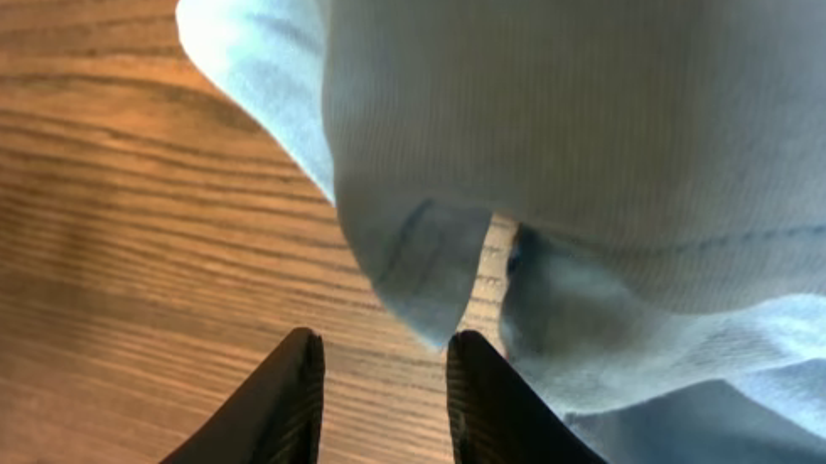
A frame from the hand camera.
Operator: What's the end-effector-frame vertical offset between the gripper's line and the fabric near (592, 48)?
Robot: Moving 5.0 cm up aligns it.
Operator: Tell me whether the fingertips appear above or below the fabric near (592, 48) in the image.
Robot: In the image, the fingertips are below the fabric near (592, 48).
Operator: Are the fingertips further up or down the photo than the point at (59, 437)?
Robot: In the photo, the fingertips appear further up.
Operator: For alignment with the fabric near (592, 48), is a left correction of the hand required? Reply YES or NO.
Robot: NO
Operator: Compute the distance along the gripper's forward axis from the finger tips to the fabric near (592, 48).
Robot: Roughly 2.0 cm.
